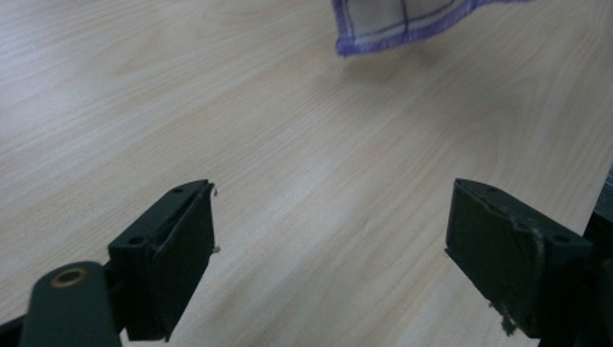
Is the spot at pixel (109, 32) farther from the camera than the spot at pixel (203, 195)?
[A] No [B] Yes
B
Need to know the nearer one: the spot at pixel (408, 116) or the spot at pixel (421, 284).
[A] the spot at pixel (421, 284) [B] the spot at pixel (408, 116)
A
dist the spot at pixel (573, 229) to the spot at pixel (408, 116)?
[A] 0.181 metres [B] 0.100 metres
B
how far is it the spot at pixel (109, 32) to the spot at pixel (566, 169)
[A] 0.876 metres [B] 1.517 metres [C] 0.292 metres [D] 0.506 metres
C
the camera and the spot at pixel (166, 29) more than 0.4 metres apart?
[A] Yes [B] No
B
